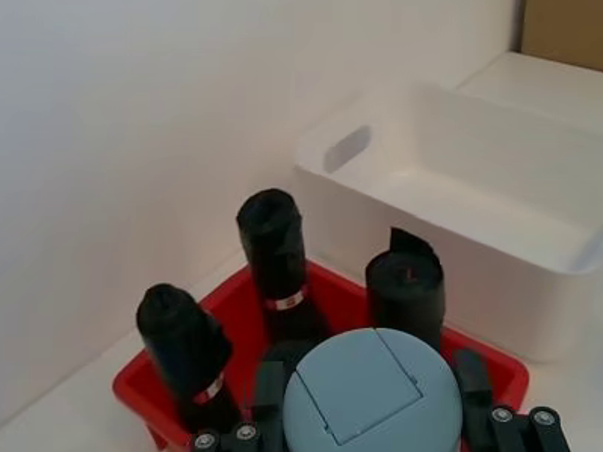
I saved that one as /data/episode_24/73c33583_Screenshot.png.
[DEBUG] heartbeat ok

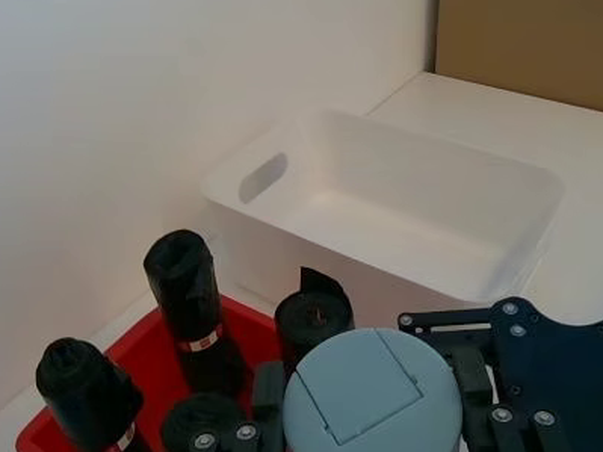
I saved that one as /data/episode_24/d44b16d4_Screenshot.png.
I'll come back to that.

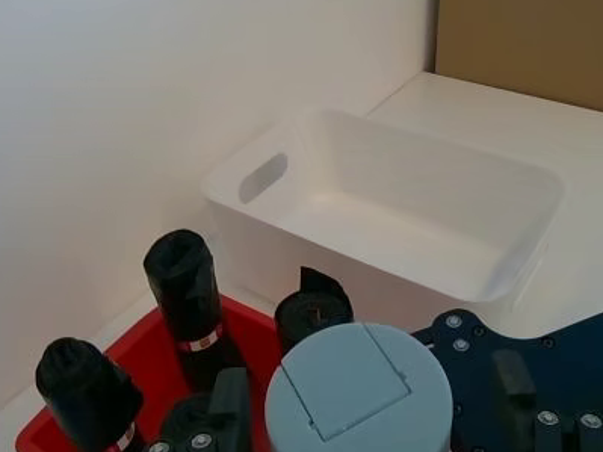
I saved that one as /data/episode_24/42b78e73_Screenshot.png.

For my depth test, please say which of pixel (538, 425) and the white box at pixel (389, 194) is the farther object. The white box at pixel (389, 194).
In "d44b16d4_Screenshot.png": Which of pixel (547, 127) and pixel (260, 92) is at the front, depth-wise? Pixel (260, 92).
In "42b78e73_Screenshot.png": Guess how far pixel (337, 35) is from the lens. 75.1 cm.
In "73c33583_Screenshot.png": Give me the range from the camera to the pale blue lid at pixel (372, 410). 17.1 cm.
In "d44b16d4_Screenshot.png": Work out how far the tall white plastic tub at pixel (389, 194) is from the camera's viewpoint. 66.5 cm.
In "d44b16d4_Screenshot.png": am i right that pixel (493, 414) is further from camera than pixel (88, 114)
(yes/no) No.
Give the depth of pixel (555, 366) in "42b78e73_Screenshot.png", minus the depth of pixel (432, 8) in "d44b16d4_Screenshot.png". -74.0 cm.
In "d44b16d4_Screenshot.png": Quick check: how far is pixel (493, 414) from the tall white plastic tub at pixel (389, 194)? 51.4 cm.
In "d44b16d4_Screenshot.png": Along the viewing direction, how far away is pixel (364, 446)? 16.7 cm.
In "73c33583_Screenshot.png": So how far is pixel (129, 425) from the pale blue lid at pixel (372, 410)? 37.4 cm.
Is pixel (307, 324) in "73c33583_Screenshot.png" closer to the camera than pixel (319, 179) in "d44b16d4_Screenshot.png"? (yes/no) Yes.
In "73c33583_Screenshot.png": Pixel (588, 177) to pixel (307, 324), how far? 30.6 cm.
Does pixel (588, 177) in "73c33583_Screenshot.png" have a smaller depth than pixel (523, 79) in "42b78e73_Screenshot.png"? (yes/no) Yes.
